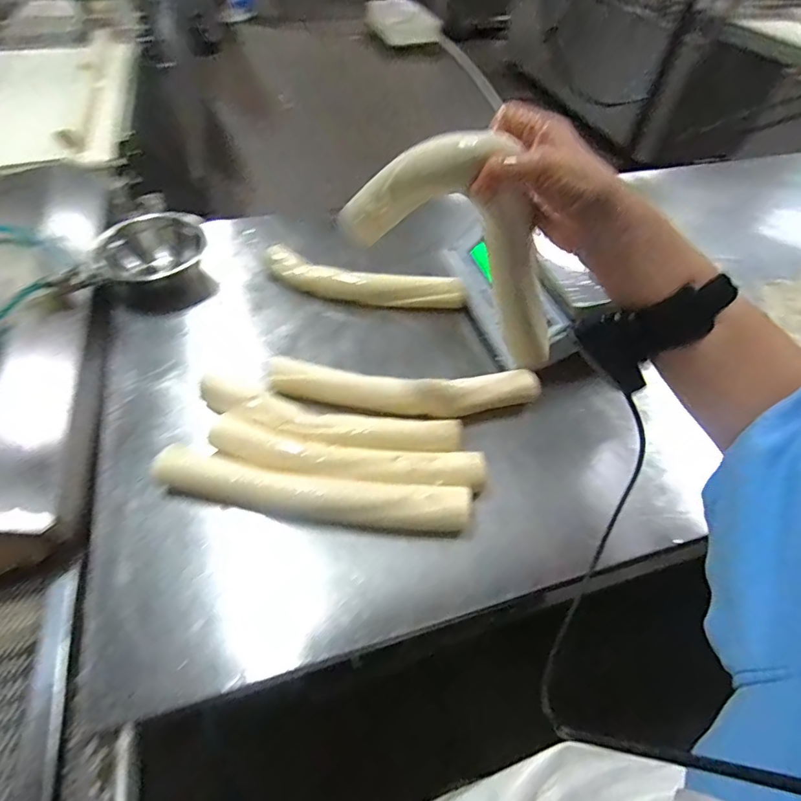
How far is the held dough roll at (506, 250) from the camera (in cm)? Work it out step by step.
Endpoints: (347, 203), (549, 359)
Real size ≈ 22.8 cm
Apparent size = √((549 - 347)² + (359 - 203)²) = 255 px
Focal length ≈ 470 px
Distance from the camera = focal length × real size / apparent size = 470 × 22.8 / 255 = 42.0 cm
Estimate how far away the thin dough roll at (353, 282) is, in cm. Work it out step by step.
Endpoints: (265, 265), (465, 302)
Real size ≈ 32.1 cm
Apparent size = √((465 - 265)² + (302 - 265)²) = 203 px
Distance from the camera = focal length × real size / apparent size = 470 × 32.1 / 203 = 74.3 cm
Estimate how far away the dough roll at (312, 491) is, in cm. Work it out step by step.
Endpoints: (151, 471), (470, 516)
Real size ≈ 36.0 cm
Apparent size = √((470 - 151)² + (516 - 471)²) = 322 px
Distance from the camera = focal length × real size / apparent size = 470 × 36.0 / 322 = 52.5 cm
